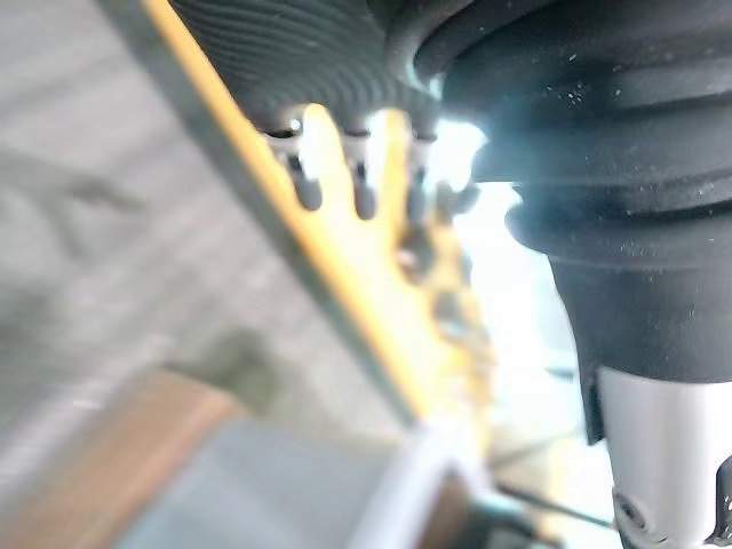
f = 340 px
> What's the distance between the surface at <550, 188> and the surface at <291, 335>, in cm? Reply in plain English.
The distance is about 74.9cm.
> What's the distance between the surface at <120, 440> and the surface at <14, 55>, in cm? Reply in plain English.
The distance is about 49.5cm.
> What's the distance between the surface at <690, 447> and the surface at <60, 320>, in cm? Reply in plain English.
The distance is about 61.0cm.
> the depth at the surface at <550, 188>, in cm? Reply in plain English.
Estimated at 7.2cm.
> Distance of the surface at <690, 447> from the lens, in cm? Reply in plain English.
7.8cm, roughly.
